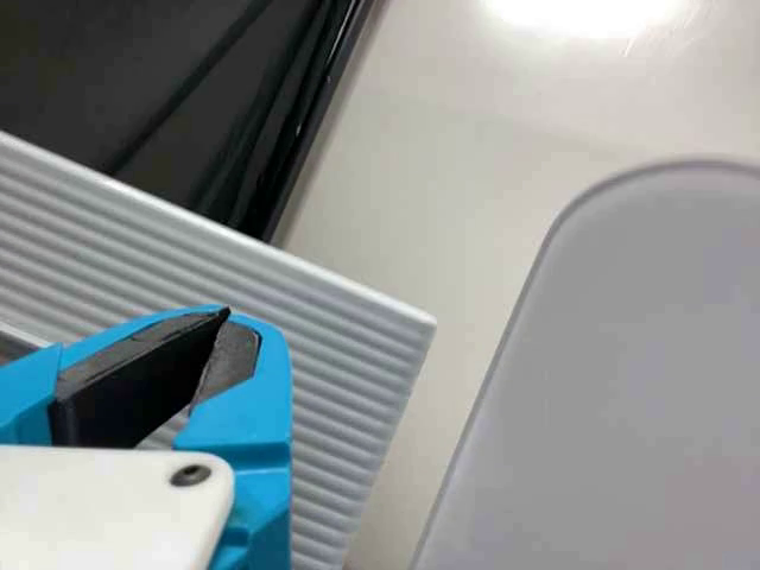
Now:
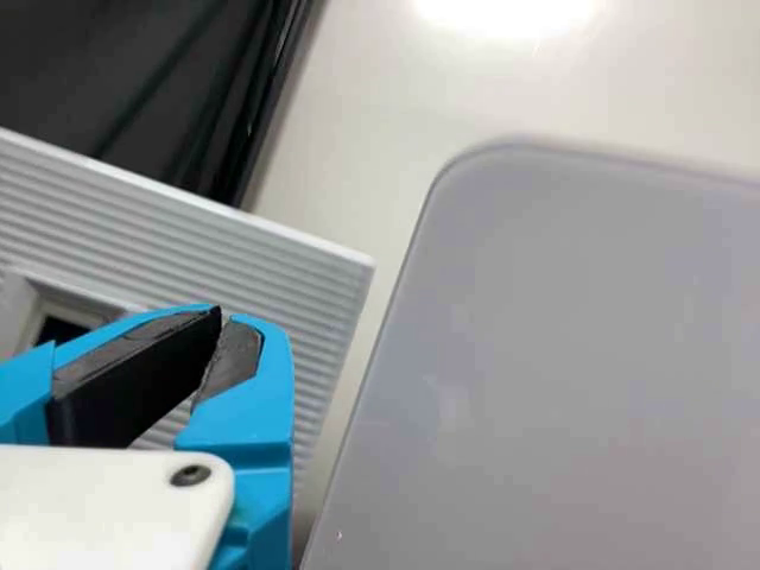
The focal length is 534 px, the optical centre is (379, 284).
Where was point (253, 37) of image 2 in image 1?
[309, 30]
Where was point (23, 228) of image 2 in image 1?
out of view
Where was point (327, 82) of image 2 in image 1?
[385, 81]
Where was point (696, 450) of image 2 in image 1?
out of view
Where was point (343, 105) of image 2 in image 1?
[402, 107]
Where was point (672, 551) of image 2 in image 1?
out of view
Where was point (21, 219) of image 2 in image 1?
out of view
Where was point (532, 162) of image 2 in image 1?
[733, 210]
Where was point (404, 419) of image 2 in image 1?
out of view
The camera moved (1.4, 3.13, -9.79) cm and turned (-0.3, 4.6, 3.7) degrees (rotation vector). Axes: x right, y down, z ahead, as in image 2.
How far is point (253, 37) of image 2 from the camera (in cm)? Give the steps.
Match in image 1: (309, 30)
Lens distortion: small
With the camera's turn undone = (309, 30) rotated by (0.3, -4.6, -3.7) degrees = (248, 29)
Disparity in y = 29 - 37 = -8 px, too small to triangulate
Depth ≈ 106.4 cm
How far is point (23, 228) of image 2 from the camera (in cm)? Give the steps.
Match in image 1: out of view, so can't triangulate
Depth ≈ 34.8 cm
